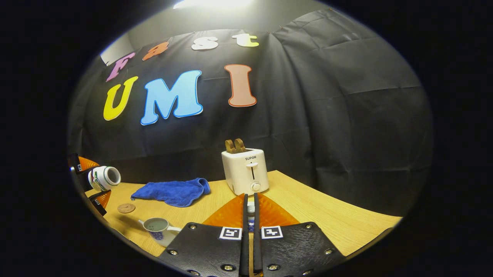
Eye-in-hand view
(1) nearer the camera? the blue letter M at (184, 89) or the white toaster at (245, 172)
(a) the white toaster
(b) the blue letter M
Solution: a
